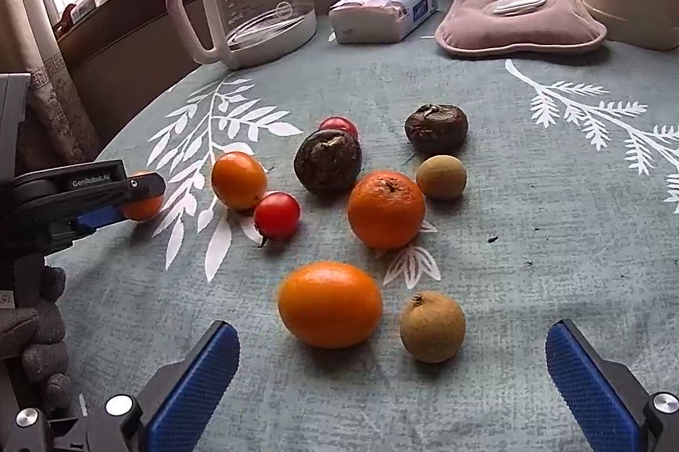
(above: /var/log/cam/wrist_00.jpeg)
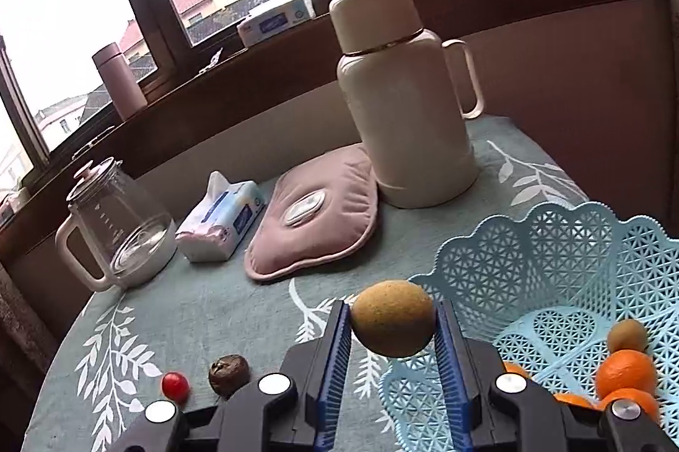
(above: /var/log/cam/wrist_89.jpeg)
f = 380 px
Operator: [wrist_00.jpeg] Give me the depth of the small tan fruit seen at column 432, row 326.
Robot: 13.7 centimeters
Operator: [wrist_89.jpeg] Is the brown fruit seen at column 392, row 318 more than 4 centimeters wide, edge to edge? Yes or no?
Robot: No
